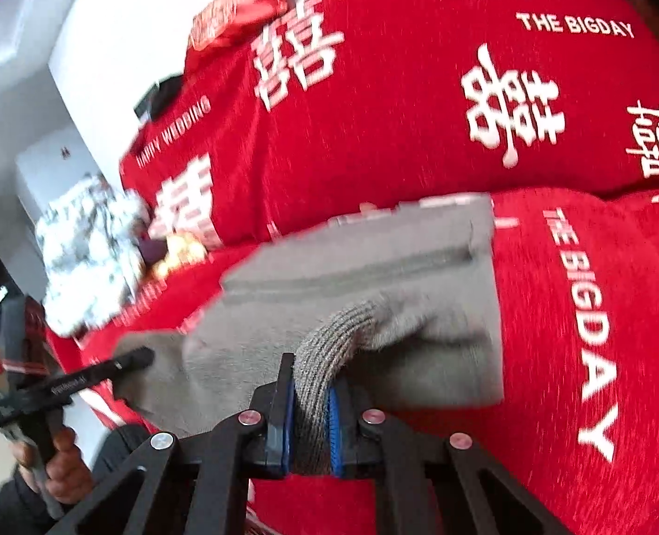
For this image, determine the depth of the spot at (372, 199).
0.57 meters.
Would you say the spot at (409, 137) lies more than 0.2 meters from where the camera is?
Yes.
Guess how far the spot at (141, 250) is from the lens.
0.83 meters.
